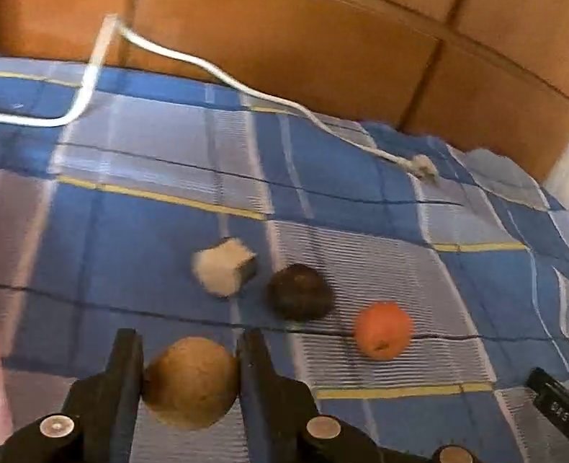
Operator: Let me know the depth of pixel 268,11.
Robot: 46.9 cm
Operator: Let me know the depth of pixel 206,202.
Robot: 34.4 cm
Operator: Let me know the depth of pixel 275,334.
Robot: 27.7 cm
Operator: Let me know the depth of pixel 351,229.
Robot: 39.3 cm
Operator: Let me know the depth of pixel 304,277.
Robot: 29.3 cm
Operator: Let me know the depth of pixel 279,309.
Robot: 28.5 cm
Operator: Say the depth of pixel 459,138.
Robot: 65.5 cm
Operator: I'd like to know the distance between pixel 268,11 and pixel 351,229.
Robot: 27.1 cm
